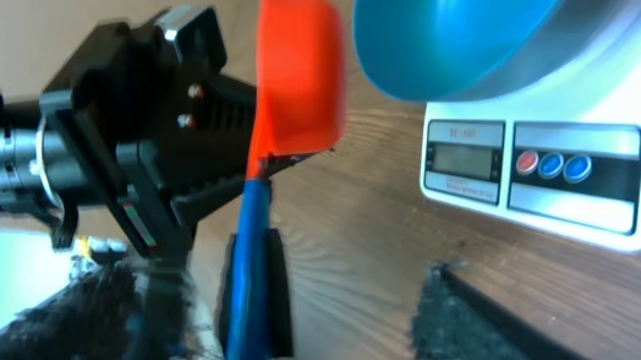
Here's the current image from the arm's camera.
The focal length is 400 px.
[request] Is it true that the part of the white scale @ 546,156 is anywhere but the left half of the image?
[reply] Yes.
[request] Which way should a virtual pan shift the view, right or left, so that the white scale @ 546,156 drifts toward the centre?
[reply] Right.
